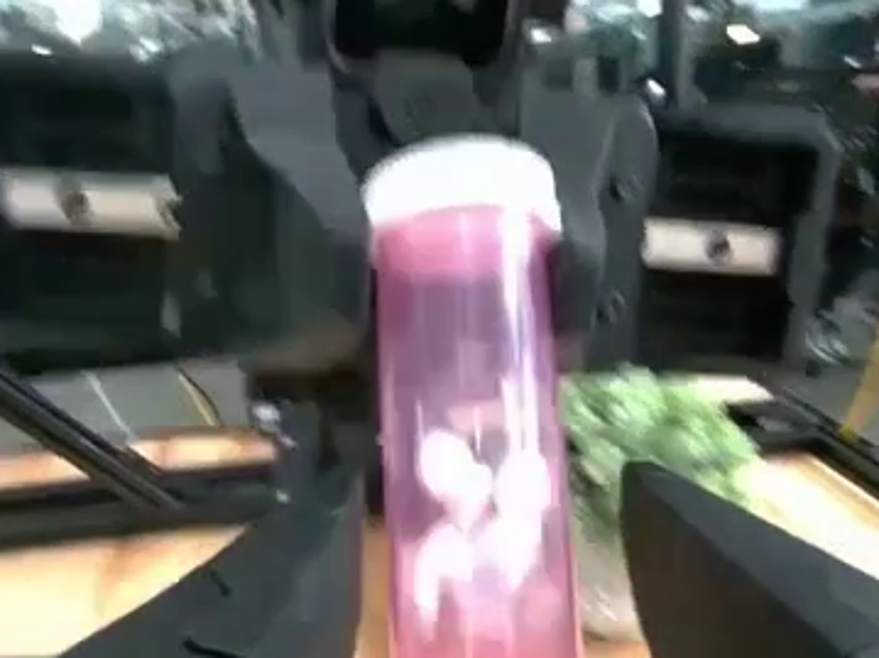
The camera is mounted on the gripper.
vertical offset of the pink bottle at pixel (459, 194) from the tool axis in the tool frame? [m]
0.037 m up
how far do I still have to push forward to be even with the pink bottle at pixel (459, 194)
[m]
0.020 m
